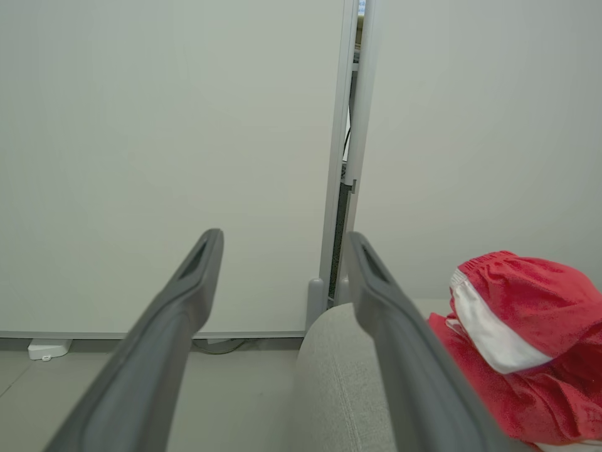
Pixel <7, 238> and the seat near <332, 390>: which is further from the camera? Tell me briefly.
Pixel <7, 238> is the farther one.

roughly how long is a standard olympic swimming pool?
50 metres

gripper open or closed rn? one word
Open

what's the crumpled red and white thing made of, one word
Fabric

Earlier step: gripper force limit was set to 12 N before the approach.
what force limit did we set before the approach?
The gripper force limit was set to 12 N.

Distance of pixel <180, 182> from the lens? Tell me briefly.
It's about 0.685m away.

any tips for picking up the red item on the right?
Pinch a raised fold, lift slowly

